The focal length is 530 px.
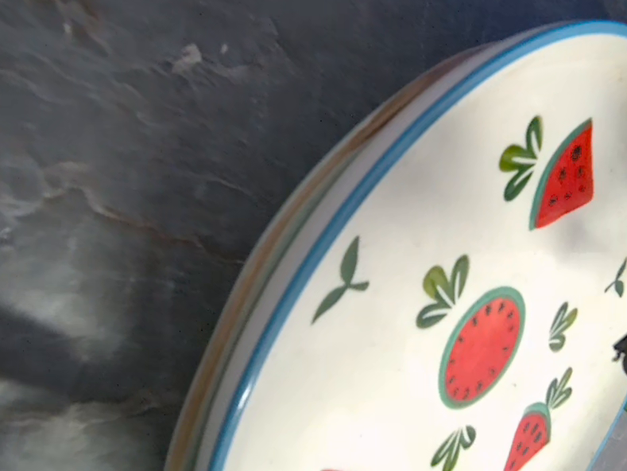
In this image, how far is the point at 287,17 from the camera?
0.113 meters

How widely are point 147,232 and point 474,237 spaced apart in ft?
0.264

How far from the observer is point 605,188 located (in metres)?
0.171

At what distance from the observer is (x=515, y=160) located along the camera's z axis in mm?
136

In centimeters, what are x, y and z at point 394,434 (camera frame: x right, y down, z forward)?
(2.4, 5.3, 15.1)

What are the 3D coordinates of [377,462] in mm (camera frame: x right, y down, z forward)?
(19, 60, 151)

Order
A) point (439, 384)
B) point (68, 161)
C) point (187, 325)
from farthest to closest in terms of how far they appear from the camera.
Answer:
point (439, 384) → point (187, 325) → point (68, 161)

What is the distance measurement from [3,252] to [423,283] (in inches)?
3.38

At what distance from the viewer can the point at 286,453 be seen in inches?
4.94

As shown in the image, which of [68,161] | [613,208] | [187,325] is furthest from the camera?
[613,208]

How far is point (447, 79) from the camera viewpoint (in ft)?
0.329

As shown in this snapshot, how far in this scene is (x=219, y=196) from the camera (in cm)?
11.9

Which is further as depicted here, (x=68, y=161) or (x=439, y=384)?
(x=439, y=384)

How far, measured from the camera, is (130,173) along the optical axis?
10.7cm

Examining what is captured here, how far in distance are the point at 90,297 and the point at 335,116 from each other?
0.205 feet

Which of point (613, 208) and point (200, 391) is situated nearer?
point (200, 391)

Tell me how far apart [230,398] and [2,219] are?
0.150ft

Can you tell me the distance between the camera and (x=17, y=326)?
0.344 ft

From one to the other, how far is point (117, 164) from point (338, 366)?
0.061 m

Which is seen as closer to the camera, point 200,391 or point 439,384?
point 200,391

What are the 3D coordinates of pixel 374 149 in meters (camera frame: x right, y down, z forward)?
(0.012, -0.014, 0.096)

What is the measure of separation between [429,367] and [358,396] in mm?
26

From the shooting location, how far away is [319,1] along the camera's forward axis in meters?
0.116
